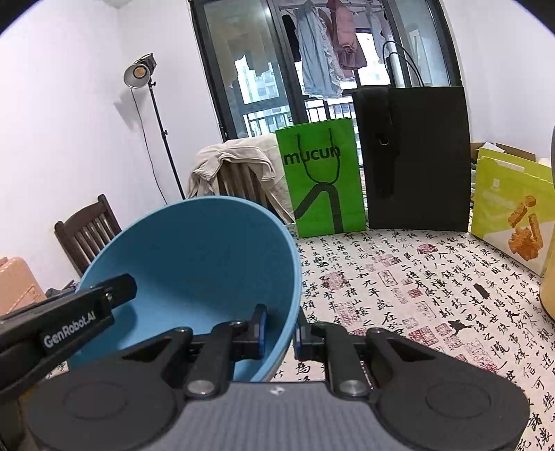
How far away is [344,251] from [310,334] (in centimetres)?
49.5

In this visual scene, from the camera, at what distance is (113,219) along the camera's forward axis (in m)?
1.17

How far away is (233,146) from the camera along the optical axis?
4.091ft

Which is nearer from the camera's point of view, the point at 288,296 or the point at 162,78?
the point at 288,296

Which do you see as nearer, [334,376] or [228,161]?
[334,376]

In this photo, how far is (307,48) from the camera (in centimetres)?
209.2

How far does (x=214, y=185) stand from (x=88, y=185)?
0.70 metres

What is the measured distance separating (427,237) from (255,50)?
2.06 meters

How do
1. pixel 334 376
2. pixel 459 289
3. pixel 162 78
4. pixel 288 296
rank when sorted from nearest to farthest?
pixel 334 376 < pixel 288 296 < pixel 459 289 < pixel 162 78

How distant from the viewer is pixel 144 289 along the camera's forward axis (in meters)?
0.17

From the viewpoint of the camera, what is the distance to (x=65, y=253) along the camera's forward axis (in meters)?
0.82

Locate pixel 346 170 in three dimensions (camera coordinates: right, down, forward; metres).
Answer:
(0.158, -0.186, 0.566)

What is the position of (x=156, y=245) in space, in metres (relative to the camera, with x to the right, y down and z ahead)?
(-0.088, -0.004, 0.173)

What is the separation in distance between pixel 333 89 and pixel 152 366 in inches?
110.49

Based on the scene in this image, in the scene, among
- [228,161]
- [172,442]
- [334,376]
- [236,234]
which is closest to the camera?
[172,442]

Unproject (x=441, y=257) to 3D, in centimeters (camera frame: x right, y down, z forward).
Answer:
(33.6, 1.3, 45.7)

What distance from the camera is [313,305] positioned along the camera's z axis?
44.0cm

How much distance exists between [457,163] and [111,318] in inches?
24.63

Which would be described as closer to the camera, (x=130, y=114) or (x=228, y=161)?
(x=228, y=161)

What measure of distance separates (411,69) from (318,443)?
2715 mm

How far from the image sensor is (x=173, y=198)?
5.958 ft

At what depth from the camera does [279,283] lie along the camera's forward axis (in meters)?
0.14

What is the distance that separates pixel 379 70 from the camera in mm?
3016
